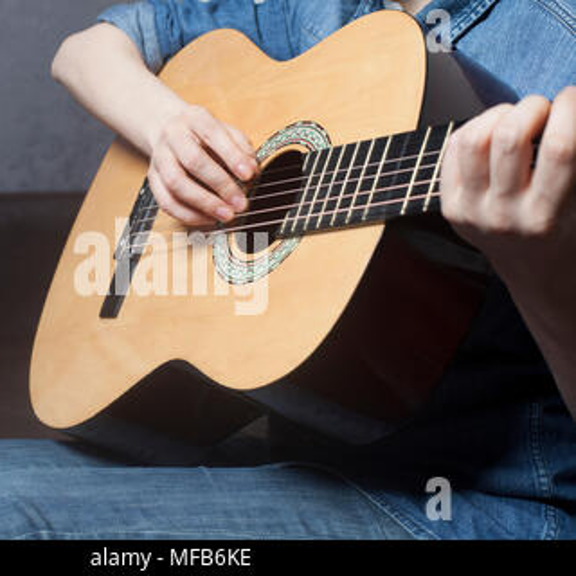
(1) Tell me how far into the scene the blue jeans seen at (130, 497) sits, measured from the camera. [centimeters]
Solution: 119.1 centimeters
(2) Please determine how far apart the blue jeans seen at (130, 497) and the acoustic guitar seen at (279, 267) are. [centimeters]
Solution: 21.7 centimeters
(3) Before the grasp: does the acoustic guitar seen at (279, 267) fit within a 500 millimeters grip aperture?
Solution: Yep
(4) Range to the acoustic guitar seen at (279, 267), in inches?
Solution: 47.9 inches
